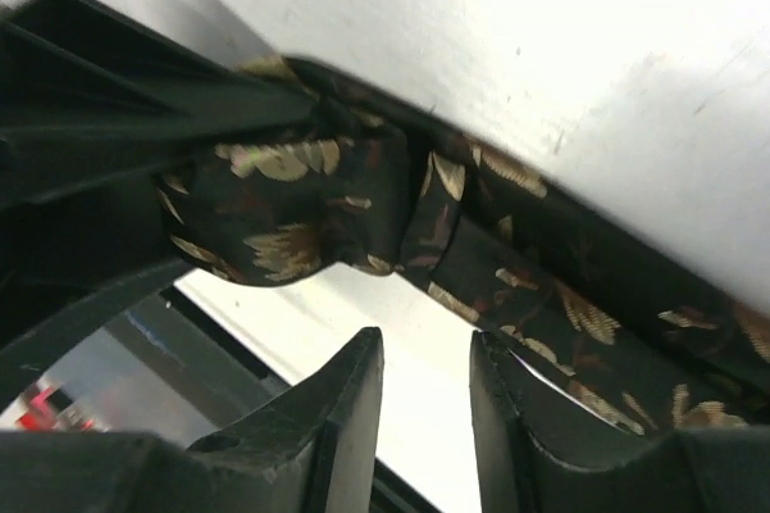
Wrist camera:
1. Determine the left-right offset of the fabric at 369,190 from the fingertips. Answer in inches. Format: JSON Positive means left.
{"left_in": 0.6}
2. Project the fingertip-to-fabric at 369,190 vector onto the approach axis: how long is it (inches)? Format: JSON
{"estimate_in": 1.4}
